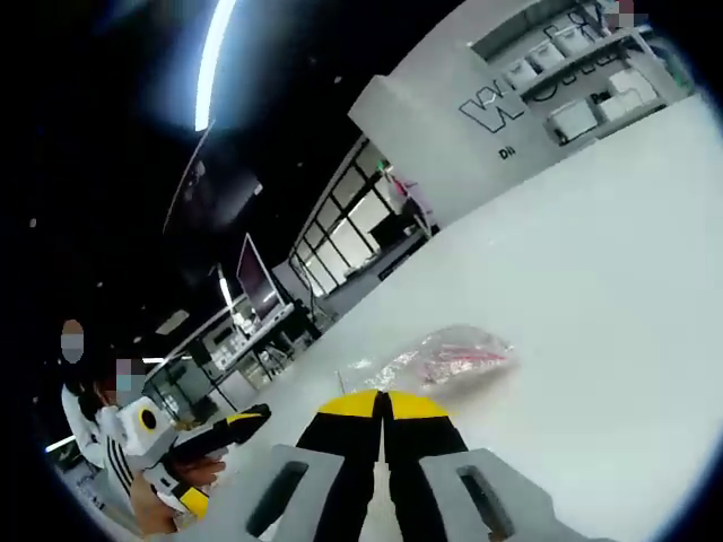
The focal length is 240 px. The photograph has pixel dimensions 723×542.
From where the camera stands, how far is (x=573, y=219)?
23.7cm

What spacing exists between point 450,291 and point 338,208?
470.4 cm

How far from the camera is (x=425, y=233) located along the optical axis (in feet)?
9.061

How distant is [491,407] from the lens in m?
0.120

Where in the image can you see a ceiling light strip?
(209,61)

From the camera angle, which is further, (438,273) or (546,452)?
(438,273)

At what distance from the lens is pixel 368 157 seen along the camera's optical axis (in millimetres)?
3682

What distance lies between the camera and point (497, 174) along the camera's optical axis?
219.7 centimetres

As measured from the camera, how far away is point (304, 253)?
5.720 metres

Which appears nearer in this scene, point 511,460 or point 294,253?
point 511,460

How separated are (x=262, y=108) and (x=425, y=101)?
1785 mm

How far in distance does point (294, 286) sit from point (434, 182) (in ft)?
13.833

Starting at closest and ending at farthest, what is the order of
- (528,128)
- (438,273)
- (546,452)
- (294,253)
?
(546,452) → (438,273) → (528,128) → (294,253)

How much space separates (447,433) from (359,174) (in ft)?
14.432

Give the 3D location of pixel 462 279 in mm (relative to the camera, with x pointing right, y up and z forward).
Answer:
(134, 4, 360)

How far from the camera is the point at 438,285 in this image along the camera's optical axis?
0.418 m

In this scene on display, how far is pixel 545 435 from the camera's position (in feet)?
0.250

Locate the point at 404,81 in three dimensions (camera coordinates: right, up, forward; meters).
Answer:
(0.327, 2.359, 2.075)
